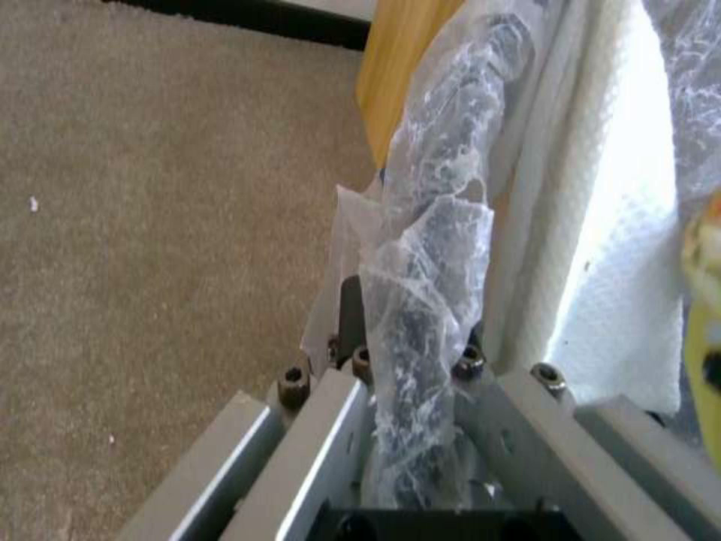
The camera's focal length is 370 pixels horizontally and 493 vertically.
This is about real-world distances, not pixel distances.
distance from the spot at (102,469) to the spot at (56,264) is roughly 154 mm
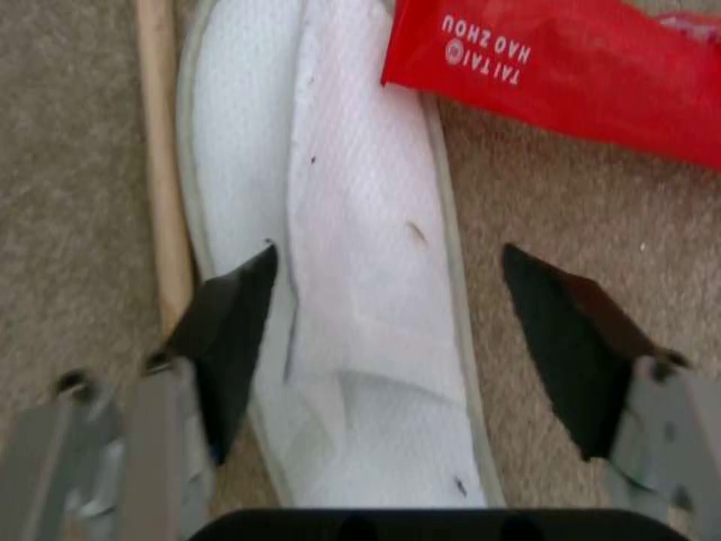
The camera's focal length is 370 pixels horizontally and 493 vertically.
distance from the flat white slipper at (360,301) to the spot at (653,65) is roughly 133 mm
